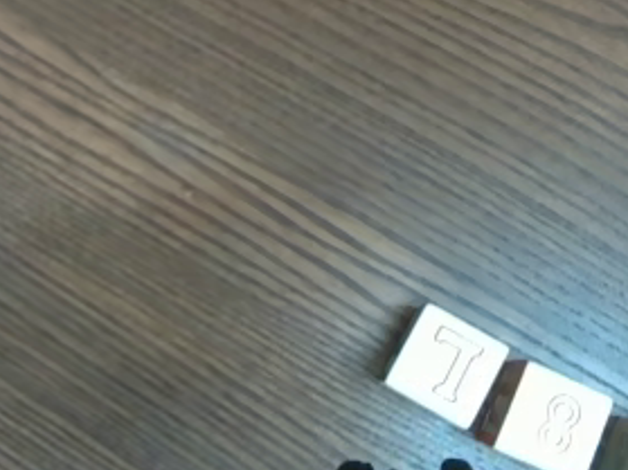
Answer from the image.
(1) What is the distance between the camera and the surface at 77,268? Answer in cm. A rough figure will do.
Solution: 27 centimetres.
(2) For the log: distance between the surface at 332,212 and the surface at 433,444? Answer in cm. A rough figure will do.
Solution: 9 centimetres.
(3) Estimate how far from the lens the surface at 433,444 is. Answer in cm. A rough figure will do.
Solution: 25 centimetres.
